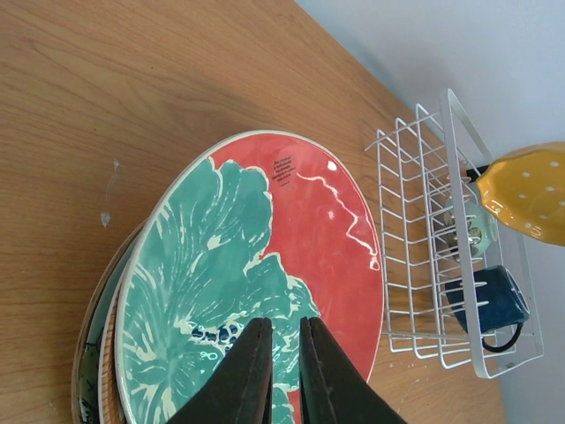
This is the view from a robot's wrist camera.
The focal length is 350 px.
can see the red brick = Nope
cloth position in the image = Cloth not found
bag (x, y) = Not in the image
